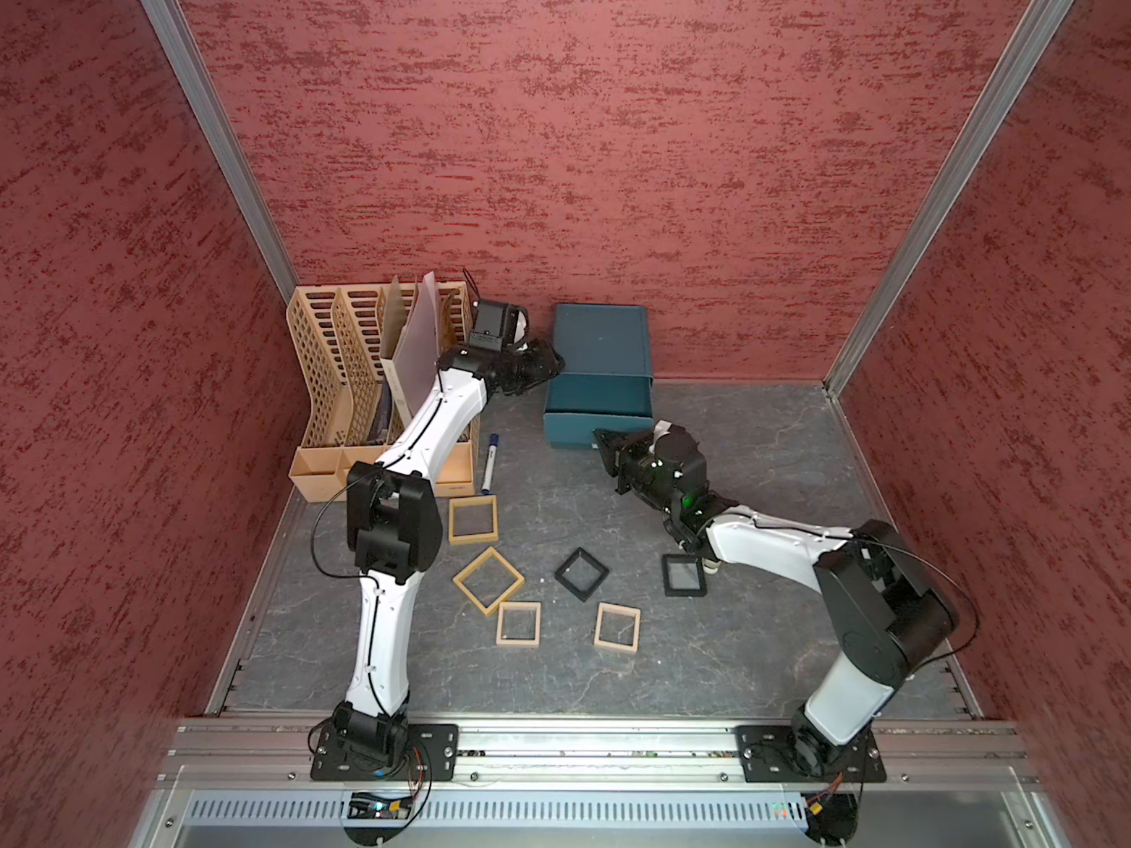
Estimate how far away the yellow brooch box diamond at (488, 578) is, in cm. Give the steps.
Actual span ≈ 9.8 cm
Endpoints: (469, 559), (507, 598)
Apparent span = √((507 − 469)² + (598 − 559)²) = 54 px
Focal length ≈ 520 px
Distance = focal length × actual span / apparent span = 520 × 9.8 / 54 = 94.4 cm
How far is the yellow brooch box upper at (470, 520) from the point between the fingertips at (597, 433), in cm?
31.2
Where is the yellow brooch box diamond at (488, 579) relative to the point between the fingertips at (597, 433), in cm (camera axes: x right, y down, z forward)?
-19.1, 26.0, 4.2
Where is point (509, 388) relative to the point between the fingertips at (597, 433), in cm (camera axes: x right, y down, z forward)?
-14.9, -7.7, 0.7
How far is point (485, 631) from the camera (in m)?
0.866
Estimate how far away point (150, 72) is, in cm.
71.3
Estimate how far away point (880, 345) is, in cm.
110.9
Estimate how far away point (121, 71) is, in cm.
66.6
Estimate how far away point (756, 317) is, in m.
1.132
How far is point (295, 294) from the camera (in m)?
1.004
